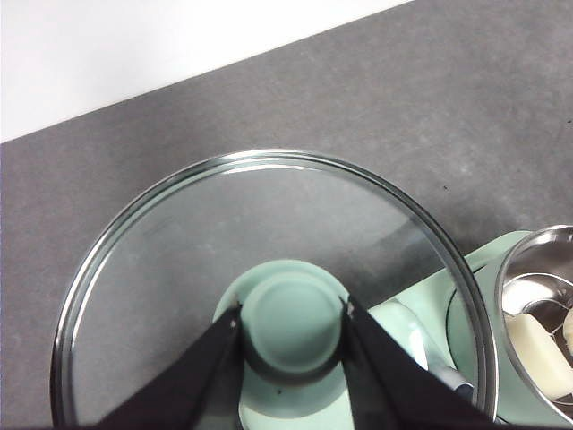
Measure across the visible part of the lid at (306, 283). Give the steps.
True span ≈ 15.7 cm
Opposite edges: (70, 290), (472, 279)
Apparent span = √((472 − 70)² + (290 − 279)²) = 402 px
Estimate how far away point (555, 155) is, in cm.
53.6
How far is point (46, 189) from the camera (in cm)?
45.8
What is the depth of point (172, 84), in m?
0.534
